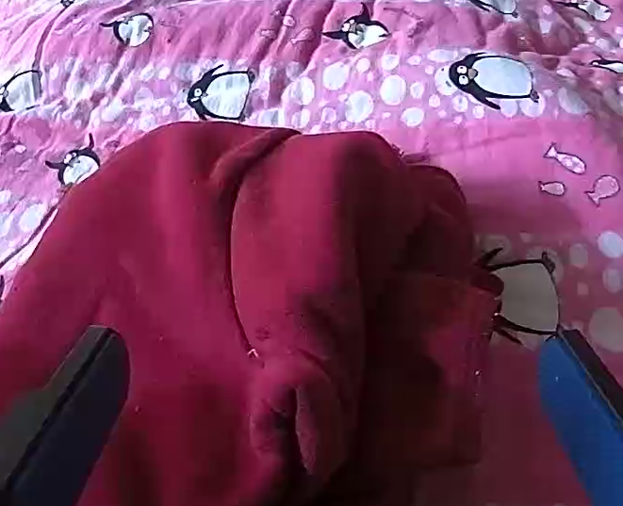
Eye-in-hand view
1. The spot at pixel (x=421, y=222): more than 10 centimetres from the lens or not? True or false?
True
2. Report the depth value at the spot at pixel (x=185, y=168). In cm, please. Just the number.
25.7
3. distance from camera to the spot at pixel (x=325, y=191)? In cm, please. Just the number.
21.0
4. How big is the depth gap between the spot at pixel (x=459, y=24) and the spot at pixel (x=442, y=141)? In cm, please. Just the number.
6.0
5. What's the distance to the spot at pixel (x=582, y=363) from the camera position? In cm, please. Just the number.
9.7
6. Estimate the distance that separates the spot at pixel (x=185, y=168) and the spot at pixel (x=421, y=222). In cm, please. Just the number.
10.8
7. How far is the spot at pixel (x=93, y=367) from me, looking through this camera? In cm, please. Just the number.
10.0
